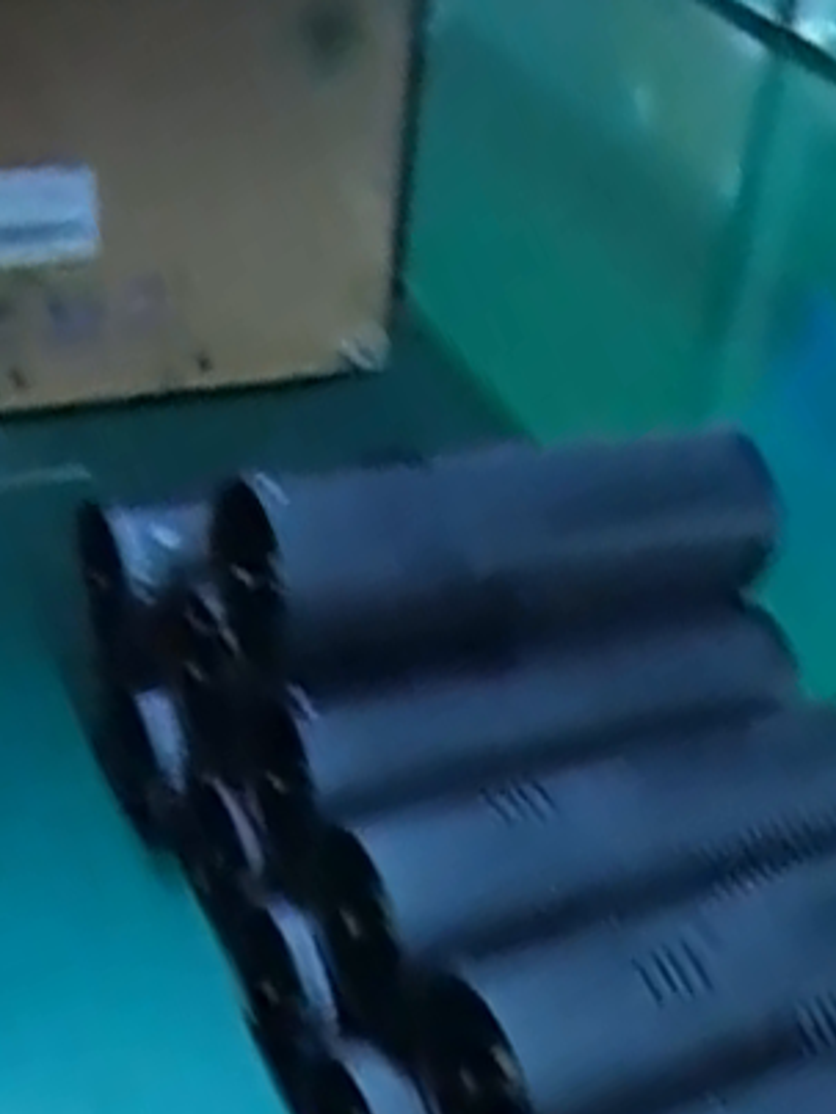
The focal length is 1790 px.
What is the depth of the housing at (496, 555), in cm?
52.1
